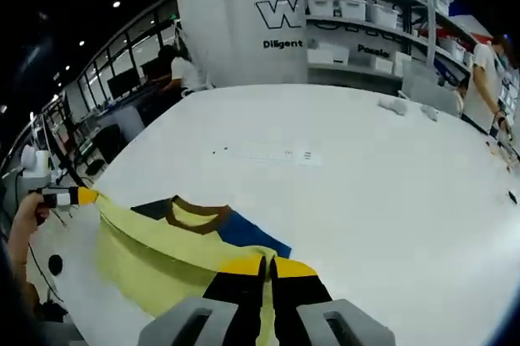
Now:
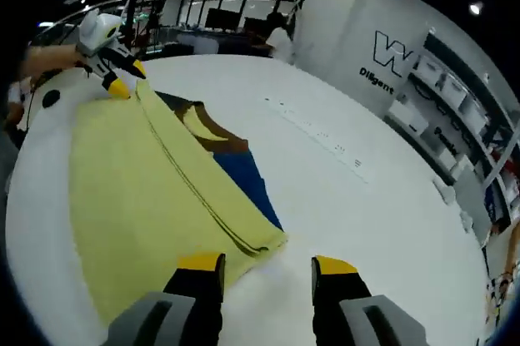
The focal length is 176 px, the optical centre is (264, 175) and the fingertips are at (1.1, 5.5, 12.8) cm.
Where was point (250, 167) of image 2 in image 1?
[242, 223]
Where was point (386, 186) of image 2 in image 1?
[340, 155]
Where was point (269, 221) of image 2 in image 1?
[276, 252]
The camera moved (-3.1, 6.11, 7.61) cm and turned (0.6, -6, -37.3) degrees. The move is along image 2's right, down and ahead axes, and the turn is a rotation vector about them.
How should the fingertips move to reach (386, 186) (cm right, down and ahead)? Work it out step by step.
Same point in image 1: (340, 155)
Lens distortion: too large to triangulate
Estimated depth ≈ 27.6 cm
Right of the camera ≈ 23.0 cm
Down from the camera ≈ 2.1 cm
From the fingertips = (right, down, depth) − fingertips = (23.0, 2.1, 27.6) − (1.1, 5.5, 12.8) = (21.9, -3.4, 14.8) cm
Is that point where the fingertips would close? no
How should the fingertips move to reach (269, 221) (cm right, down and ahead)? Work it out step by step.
Same point in image 1: (276, 252)
Lens distortion: too large to triangulate
Estimated depth ≈ 15.5 cm
Right of the camera = (x − centre x) × depth ÷ focal length = (269 − 264) × 15.5 ÷ 176 = 0.4 cm
Down from the camera = (y − centre y) × depth ÷ focal length = (221 − 175) × 15.5 ÷ 176 = 4.1 cm
From the fingertips = (right, down, depth) − fingertips = (0.4, 4.1, 15.5) − (1.1, 5.5, 12.8) = (-0.7, -1.4, 2.7) cm
Is that point where the fingertips would close? no
